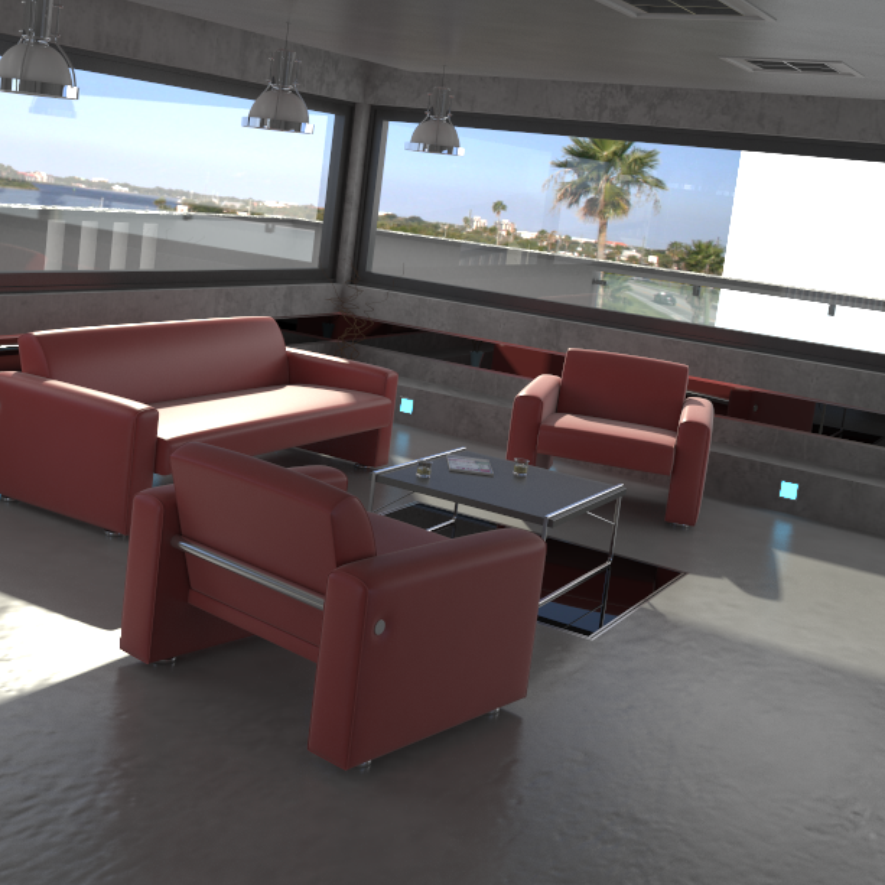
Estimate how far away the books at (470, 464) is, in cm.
682.7
